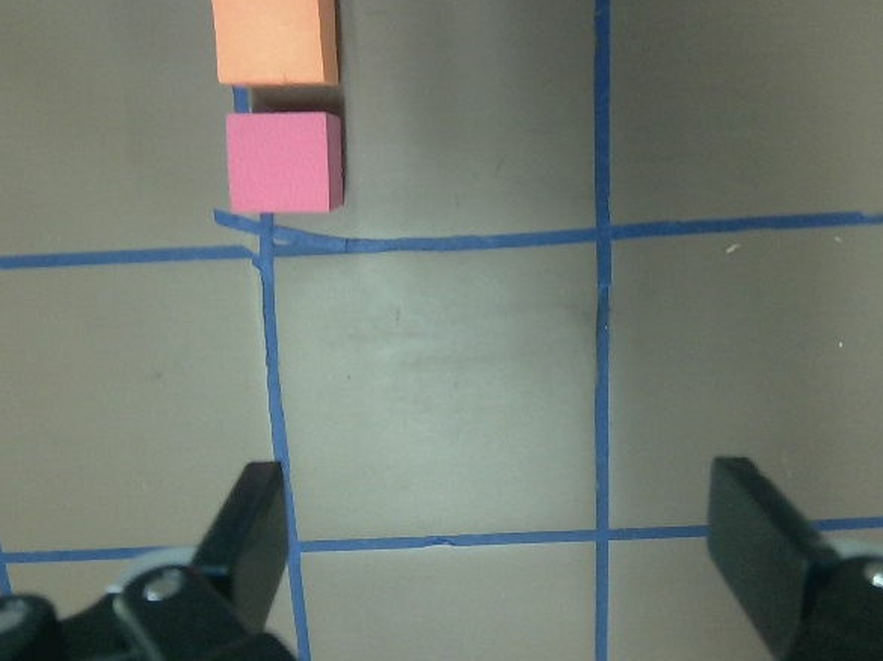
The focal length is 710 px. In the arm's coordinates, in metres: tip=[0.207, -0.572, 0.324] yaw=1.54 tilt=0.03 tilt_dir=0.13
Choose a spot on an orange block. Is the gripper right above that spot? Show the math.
Orange block: pixel (275, 27)
Where the gripper would land: (472, 238)
Offset right in the image: about -0.111 m
Offset up in the image: about 0.132 m
Image right, in the arm's axes = (cos(yaw), sin(yaw)) = (cos(1.54), sin(1.54)) = (0.031, 1.000)
Image up, in the arm's axes = (-sin(yaw), cos(yaw)) = (-1.000, 0.031)
Move = offset right * image right + offset up * image up = -0.111 * (0.031, 1.000) + 0.132 * (-1.000, 0.031) = (-0.135, -0.107) m
Target = tip + move = (0.207, -0.572) + (-0.135, -0.107) = (0.072, -0.679) m
Distance to move = sqrt((-0.135)^2 + (-0.107)^2) = 0.172 m
Lined up (within 0.02 m)? 0.172 >= 0.02, so no
